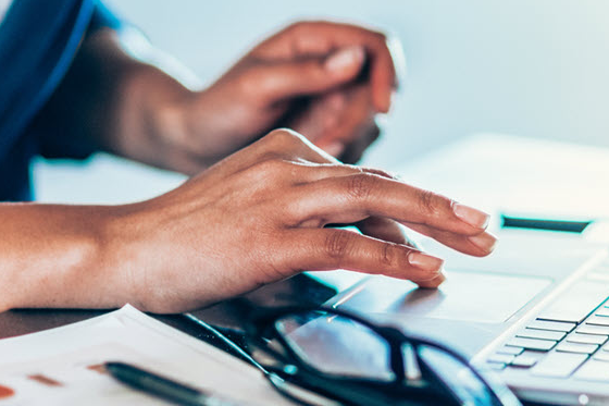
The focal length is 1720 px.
Question: camera to the laptop trackpad distance pls
(Unit: centimeters) Reply in plain English.
Answer: The distance from the camera to the laptop trackpad is 83 cm.

Question: The laptop trackpad, length end to end? (Unit: centimeters) Reply in plain English.
Answer: The maximum extent of the laptop trackpad is roughly 10 cm.

